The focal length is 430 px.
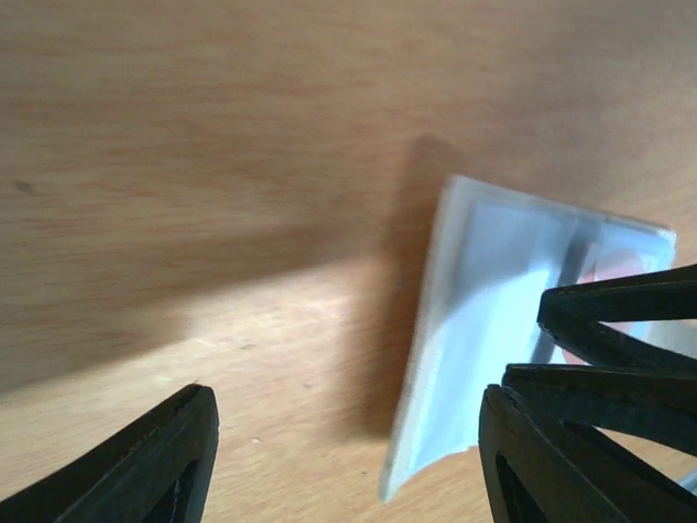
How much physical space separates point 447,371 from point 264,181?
0.094 meters

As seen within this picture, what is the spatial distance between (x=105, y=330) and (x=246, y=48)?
0.252ft

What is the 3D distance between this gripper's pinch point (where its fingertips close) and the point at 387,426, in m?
0.069

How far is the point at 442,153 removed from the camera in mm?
133

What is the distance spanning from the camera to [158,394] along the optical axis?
11.5cm

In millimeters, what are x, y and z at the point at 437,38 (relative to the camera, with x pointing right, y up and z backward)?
(26, 63, -122)

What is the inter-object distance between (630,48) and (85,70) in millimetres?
178

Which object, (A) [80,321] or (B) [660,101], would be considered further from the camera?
(B) [660,101]

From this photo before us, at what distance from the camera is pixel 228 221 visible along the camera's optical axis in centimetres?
11.0

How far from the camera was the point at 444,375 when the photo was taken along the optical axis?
6.08 inches

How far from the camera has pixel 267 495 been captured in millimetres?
141

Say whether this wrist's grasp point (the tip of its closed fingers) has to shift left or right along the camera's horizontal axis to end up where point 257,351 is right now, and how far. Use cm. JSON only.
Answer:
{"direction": "left", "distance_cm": 2.6}

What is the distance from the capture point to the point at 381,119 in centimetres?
12.1

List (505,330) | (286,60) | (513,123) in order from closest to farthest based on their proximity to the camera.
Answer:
(286,60), (513,123), (505,330)

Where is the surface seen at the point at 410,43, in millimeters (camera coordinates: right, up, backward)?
(18, 60, -118)

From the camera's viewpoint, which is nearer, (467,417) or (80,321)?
(80,321)

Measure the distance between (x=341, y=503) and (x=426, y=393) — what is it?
53 millimetres

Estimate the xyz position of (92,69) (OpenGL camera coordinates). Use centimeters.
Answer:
(-5.3, 4.0, -8.9)

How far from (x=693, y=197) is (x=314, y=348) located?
200 mm

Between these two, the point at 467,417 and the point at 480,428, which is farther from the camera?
the point at 467,417

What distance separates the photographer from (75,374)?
0.343 feet

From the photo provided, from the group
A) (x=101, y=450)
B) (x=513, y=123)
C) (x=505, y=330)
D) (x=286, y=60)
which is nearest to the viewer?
(x=101, y=450)

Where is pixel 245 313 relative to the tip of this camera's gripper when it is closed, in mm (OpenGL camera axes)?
(-29, 18, -24)

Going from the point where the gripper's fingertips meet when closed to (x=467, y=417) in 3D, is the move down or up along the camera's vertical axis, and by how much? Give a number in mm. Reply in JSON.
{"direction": "down", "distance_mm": 30}

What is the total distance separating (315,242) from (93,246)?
0.056 metres

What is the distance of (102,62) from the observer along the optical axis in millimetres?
89

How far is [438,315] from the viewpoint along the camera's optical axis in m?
0.147
